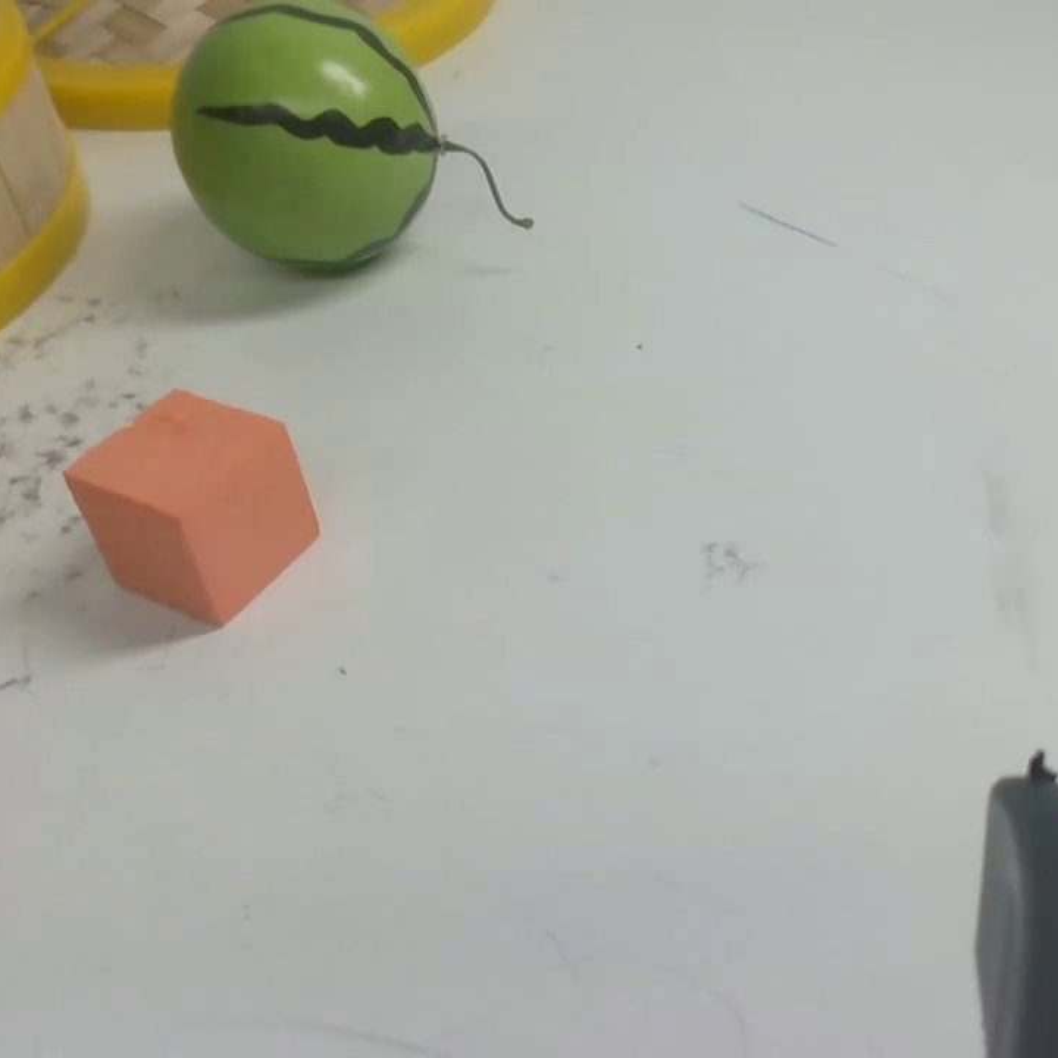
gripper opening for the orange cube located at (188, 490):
2.1 in.
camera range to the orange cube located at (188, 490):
11.5 in.
